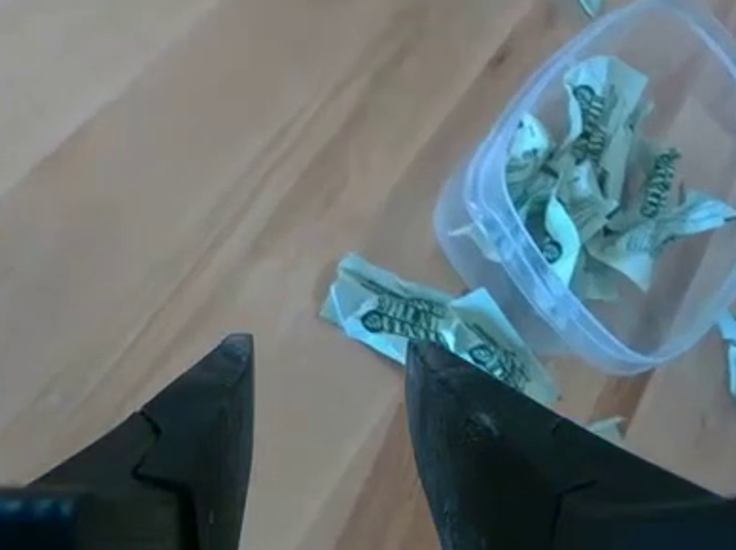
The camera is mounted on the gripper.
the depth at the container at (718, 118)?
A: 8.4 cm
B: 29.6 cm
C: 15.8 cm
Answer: B: 29.6 cm
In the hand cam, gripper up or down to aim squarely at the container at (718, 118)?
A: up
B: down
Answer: A: up
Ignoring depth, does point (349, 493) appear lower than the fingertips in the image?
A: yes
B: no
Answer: A: yes
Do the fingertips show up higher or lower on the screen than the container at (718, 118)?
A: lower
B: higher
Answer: A: lower
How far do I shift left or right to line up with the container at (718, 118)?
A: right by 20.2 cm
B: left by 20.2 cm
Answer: A: right by 20.2 cm
